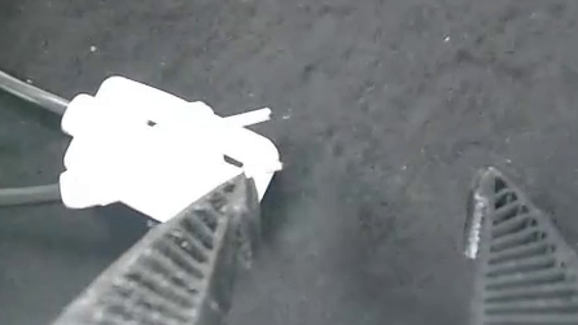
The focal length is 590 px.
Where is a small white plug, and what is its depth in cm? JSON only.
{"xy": [162, 156], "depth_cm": 15.5}
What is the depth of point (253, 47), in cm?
17.3
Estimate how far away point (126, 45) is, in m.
0.17
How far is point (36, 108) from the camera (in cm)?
16.8
